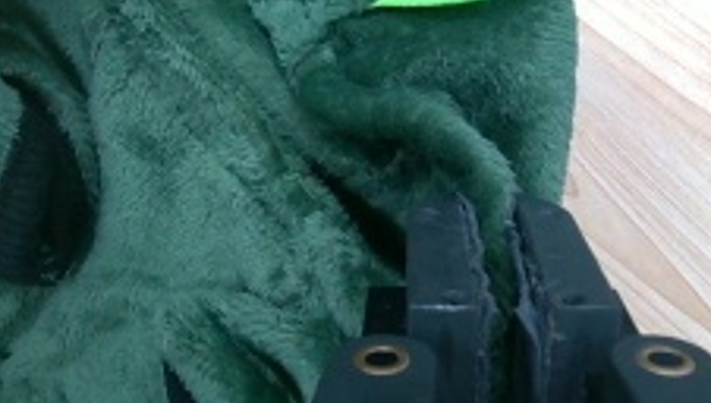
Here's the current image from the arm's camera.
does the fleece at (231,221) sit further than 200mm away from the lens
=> No.
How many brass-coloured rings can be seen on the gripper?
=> There are two brass-coloured rings on the gripper.
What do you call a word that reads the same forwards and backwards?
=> A word that reads the same both ways is called a palindrome.
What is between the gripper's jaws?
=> A fold of green fuzzy fabric.
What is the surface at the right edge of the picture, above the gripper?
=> It is a light surface with a wood-grain look.
